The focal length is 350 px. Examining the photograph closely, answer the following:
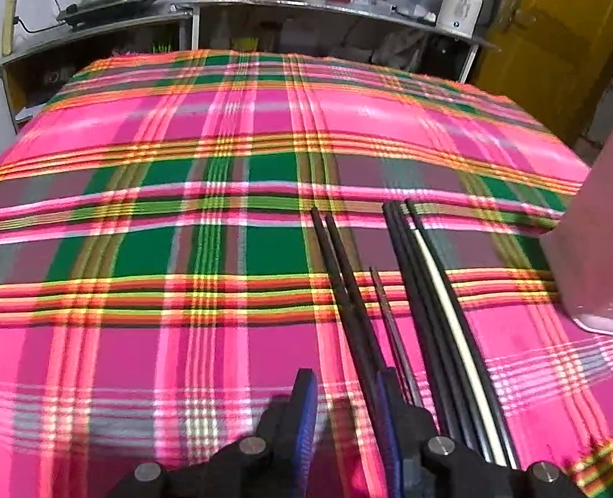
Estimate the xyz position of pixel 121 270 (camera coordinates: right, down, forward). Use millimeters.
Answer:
(-104, 9, 176)

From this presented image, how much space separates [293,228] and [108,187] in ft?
0.46

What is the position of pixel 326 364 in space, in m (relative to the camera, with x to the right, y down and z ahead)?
(0.009, 0.053, 0.154)

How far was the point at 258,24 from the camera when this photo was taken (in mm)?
1202

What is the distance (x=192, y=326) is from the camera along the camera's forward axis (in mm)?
160

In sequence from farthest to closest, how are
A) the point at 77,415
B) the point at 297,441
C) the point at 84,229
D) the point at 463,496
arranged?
1. the point at 84,229
2. the point at 77,415
3. the point at 297,441
4. the point at 463,496

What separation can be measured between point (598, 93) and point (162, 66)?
11.637 feet

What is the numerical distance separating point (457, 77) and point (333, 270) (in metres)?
1.38

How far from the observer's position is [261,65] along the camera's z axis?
42.1 centimetres

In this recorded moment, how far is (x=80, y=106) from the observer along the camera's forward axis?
0.32 metres

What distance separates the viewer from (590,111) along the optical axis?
2.27 metres

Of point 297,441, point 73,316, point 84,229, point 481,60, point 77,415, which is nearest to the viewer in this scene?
point 297,441

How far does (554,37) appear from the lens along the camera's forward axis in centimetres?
107.8

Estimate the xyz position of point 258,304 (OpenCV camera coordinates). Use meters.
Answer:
(-0.024, 0.028, 0.173)

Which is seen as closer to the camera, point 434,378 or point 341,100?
point 434,378

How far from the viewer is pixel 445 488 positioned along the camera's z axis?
0.192 ft

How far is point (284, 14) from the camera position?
119.9 centimetres

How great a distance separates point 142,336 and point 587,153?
3832 mm

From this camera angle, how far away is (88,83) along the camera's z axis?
1.224 feet

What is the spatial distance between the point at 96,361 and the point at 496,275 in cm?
23.9

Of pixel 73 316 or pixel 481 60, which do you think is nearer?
pixel 73 316

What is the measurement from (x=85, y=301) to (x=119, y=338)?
33 mm

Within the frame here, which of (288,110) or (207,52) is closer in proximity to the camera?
(288,110)
